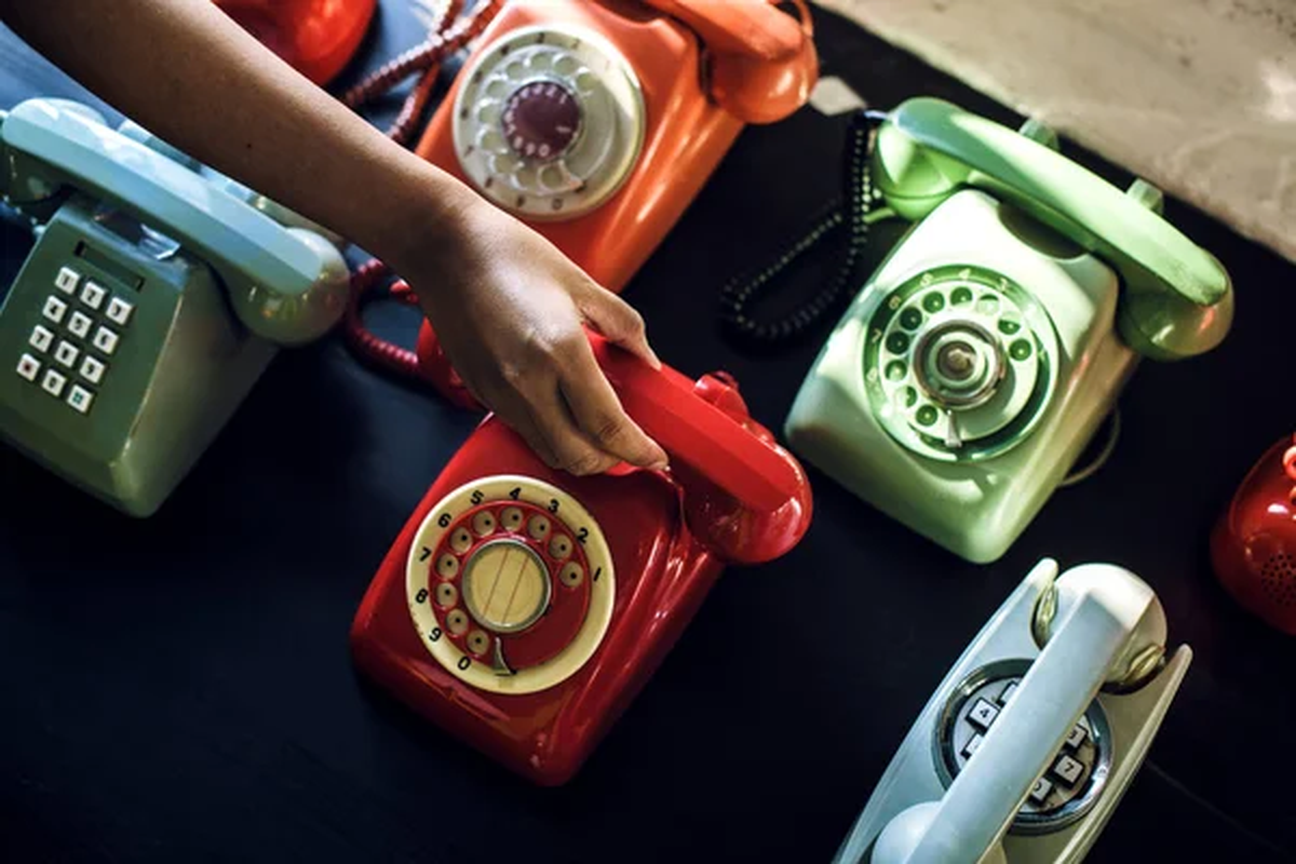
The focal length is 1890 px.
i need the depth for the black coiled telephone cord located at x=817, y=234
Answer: The camera is 1054 mm from the black coiled telephone cord located at x=817, y=234.
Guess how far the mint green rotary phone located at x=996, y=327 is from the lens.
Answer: Around 983 mm.
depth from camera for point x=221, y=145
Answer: 800 mm, roughly.
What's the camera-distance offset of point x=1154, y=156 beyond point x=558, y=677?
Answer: It's 143 mm deeper.
